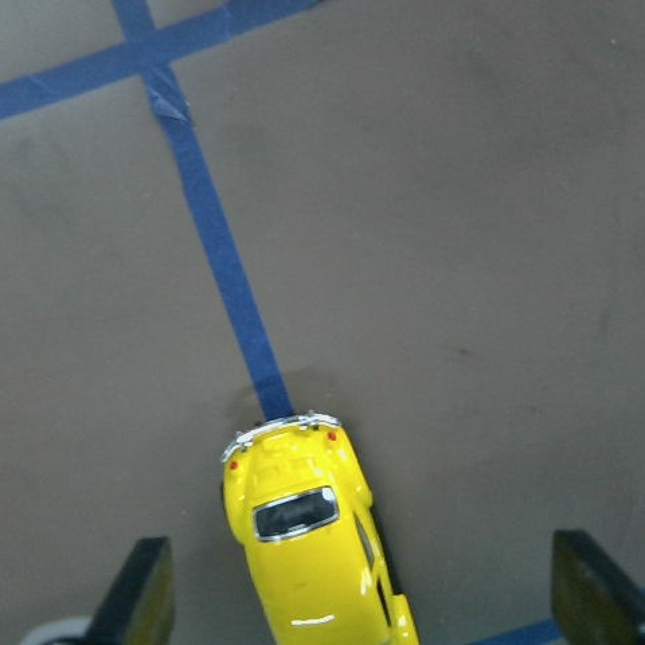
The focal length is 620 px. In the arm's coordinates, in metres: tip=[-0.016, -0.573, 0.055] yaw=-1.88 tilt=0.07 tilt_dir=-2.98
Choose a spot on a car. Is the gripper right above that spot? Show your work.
Car: pixel (298, 500)
Spot straight below the gripper: (349, 500)
Offset right in the image ≈ -0.015 m
Offset up in the image ≈ 0.001 m
Image right, in the arm's axes = (cos(yaw), sin(yaw)) = (cos(-1.88), sin(-1.88)) = (-0.304, -0.953)
Image up, in the arm's axes = (-sin(yaw), cos(yaw)) = (0.953, -0.304)
Move = offset right × image right + offset up × image up = -0.015 × (-0.304, -0.953) + 0.001 × (0.953, -0.304) = (0.006, 0.014) m
Target = tip + move = (-0.016, -0.573) + (0.006, 0.014) = (-0.010, -0.559) m
Distance to move = √(0.006² + 0.014²) = 0.015 m
Lined up (within 0.02 m)? 0.015 < 0.02, so yes
